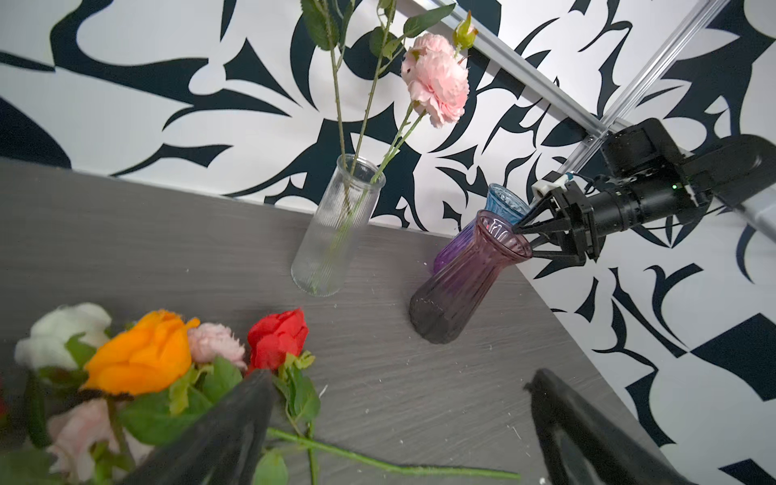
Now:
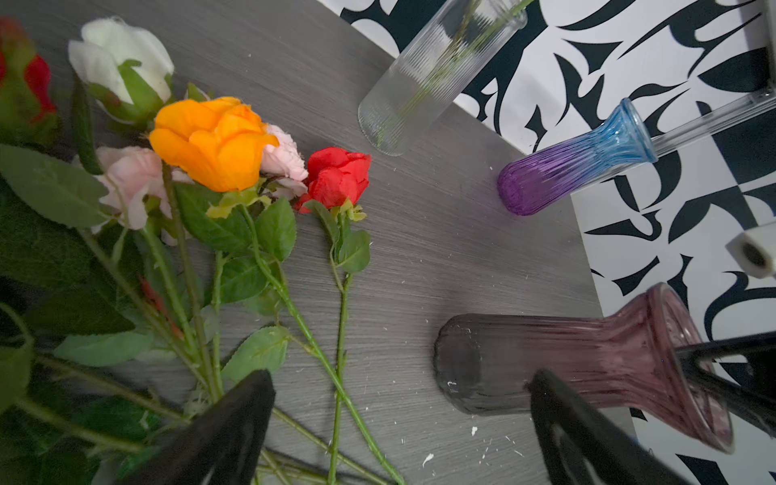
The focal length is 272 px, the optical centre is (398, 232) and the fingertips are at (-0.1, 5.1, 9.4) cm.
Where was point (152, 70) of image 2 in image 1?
[94, 331]
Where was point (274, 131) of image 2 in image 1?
[205, 327]
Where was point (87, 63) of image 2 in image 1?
[34, 352]
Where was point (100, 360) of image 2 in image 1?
out of view
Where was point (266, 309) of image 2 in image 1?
out of view
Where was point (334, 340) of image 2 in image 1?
out of view
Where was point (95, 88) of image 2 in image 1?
[43, 370]
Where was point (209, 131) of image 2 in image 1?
[146, 346]
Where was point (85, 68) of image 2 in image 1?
[31, 356]
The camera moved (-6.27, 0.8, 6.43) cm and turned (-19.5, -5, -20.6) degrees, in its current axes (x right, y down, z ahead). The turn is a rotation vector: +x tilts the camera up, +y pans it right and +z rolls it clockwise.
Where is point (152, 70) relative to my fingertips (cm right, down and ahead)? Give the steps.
In image 1: (94, 331)
Lens distortion: small, but non-square pixels can throw off triangulation
Depth ~ 18.1 cm
Right of the camera ~ -16.5 cm
Down from the camera ~ -10.1 cm
From the fingertips = (right, down, depth) - fingertips = (-16.5, -10.1, 18.1) - (-0.1, 5.1, 9.4) = (-16.4, -15.2, 8.7) cm
Would the fingertips close on that exact spot? no
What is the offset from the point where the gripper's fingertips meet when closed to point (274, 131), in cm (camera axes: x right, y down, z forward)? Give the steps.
In image 1: (205, 327)
Lens distortion: small, but non-square pixels can throw off triangulation
Depth ~ 22.6 cm
Right of the camera ~ -10.4 cm
Down from the camera ~ -7.8 cm
From the fingertips = (right, down, depth) - fingertips = (-10.4, -7.8, 22.6) - (-0.1, 5.1, 9.4) = (-10.3, -12.9, 13.2) cm
Would the fingertips close on that exact spot? no
